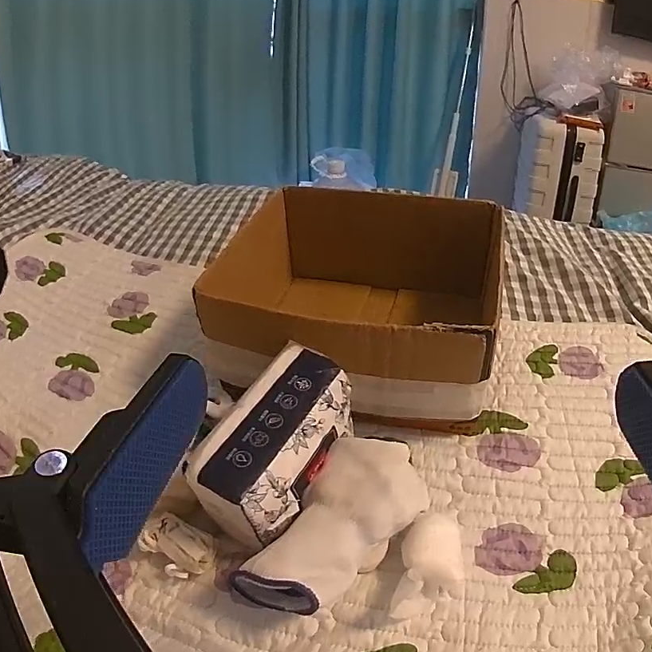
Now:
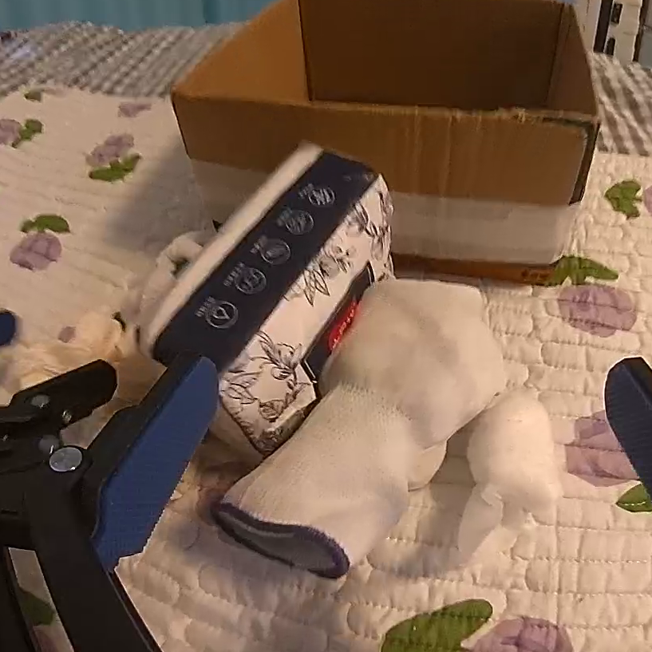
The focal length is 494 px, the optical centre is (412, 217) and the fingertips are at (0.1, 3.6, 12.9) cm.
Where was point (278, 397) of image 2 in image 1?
[275, 509]
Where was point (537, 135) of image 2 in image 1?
[451, 340]
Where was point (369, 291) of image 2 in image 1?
[334, 445]
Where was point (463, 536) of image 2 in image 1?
[395, 602]
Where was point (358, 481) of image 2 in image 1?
[326, 561]
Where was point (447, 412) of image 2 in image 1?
[384, 523]
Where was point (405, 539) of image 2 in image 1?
[357, 604]
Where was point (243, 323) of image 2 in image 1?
[255, 464]
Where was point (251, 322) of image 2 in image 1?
[260, 463]
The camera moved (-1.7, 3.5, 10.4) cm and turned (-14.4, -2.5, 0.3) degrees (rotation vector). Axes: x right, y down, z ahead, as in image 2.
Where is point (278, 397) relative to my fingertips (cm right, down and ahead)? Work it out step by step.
Same point in image 1: (275, 509)
Lens distortion: too large to triangulate
Estimated depth ≈ 15.4 cm
Right of the camera ≈ -4.5 cm
Down from the camera ≈ 6.1 cm
Offset = (right, down, depth) - fingertips = (-4.5, 6.1, 15.4) - (0.1, 3.6, 12.9) = (-4.6, 2.5, 2.5) cm
Between the fingers? no
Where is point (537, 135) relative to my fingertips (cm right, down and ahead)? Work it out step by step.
Same point in image 1: (451, 340)
Lens distortion: too large to triangulate
Estimated depth ≈ 21.0 cm
Right of the camera ≈ 5.5 cm
Down from the camera ≈ -3.6 cm
Offset = (right, down, depth) - fingertips = (5.5, -3.6, 21.0) - (0.1, 3.6, 12.9) = (5.4, -7.2, 8.1) cm
Between the fingers? no
